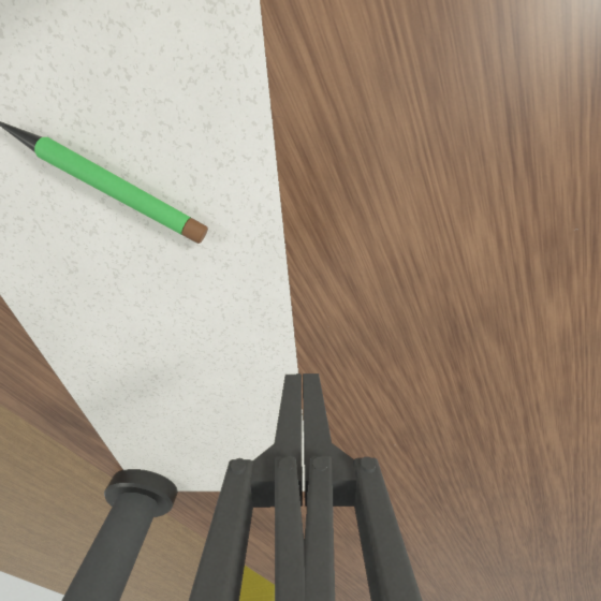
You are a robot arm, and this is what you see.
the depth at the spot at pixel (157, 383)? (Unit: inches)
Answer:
11.0 in.
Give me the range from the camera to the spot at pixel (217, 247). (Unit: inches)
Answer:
8.1 in.
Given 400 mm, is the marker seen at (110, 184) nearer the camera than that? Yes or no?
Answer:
Yes.
